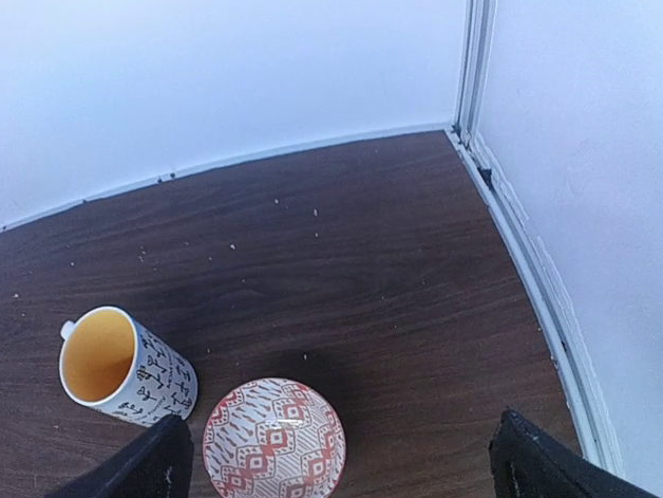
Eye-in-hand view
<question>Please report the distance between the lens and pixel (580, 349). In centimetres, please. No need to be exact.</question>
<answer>Around 34 cm.</answer>
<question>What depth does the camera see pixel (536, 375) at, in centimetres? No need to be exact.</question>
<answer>Around 30 cm.</answer>
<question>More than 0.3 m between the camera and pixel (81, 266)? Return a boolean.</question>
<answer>True</answer>
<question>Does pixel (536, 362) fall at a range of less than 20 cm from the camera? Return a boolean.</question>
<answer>False</answer>
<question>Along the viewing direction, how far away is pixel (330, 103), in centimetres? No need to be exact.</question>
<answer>Around 50 cm.</answer>
